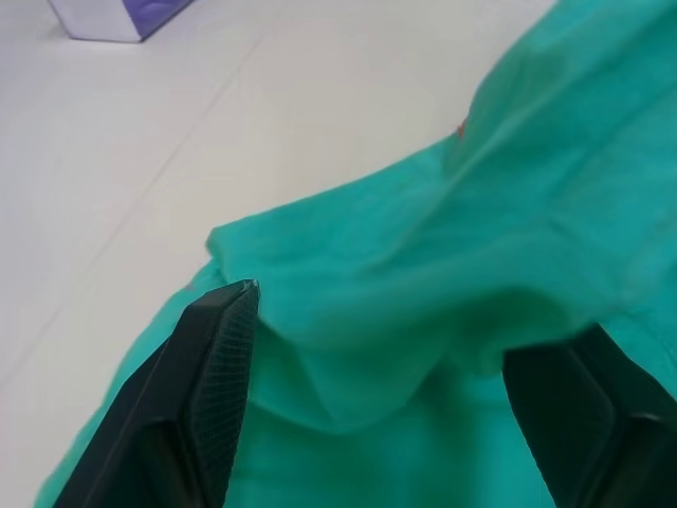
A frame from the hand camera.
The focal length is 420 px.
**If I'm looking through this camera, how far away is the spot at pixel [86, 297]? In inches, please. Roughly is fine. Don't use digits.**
Eight inches

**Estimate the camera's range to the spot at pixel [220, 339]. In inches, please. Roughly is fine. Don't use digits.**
Three inches

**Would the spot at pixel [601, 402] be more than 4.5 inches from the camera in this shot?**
No

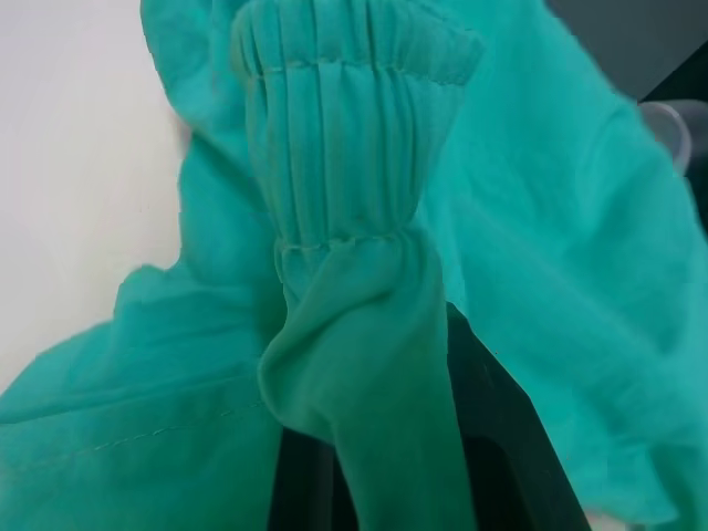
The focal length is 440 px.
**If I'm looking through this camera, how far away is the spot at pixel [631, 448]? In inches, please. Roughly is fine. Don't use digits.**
Five inches

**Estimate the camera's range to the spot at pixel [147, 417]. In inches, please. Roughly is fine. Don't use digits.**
Four inches

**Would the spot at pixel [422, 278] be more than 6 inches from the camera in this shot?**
No

